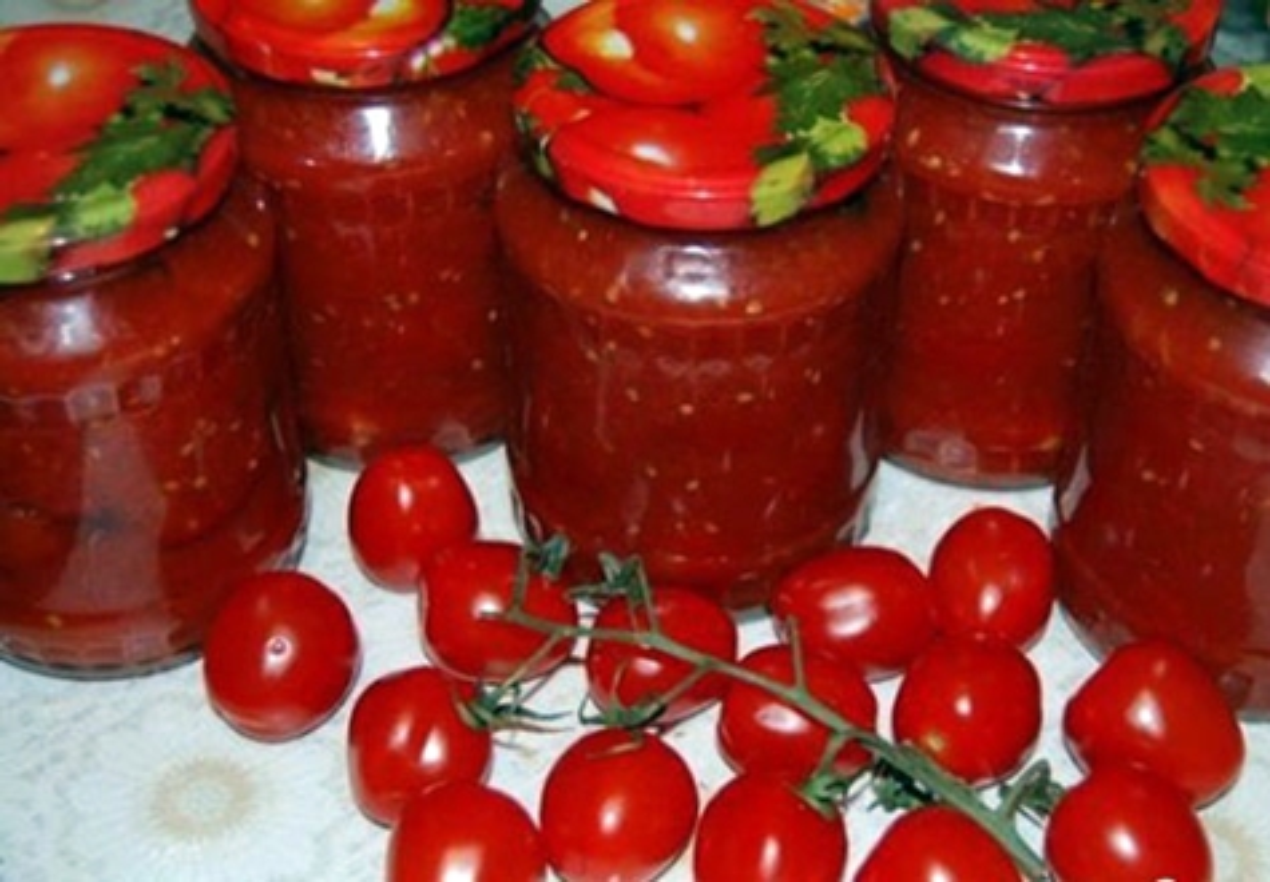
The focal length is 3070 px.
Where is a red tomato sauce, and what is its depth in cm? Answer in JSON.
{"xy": [696, 383], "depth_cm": 67.5}
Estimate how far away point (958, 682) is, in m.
0.67
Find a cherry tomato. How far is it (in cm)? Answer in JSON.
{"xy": [1156, 720], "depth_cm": 66.6}
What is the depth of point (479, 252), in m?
0.73
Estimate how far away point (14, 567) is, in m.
0.69
